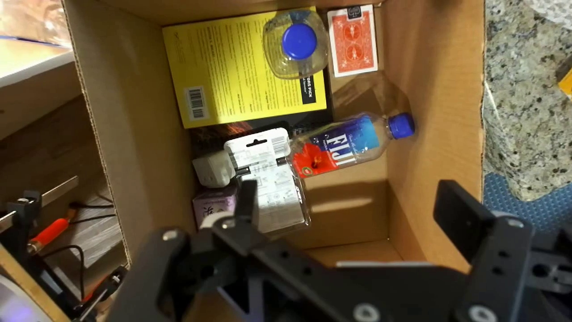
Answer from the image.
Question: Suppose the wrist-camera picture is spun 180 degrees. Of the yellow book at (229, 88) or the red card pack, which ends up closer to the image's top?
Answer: The yellow book.

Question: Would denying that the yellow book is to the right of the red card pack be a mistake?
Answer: No.

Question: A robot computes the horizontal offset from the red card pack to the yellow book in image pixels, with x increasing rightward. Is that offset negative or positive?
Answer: Negative.

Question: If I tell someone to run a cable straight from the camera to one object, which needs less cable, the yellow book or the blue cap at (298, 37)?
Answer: The blue cap.

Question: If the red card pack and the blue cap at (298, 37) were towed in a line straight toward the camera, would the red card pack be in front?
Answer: No.

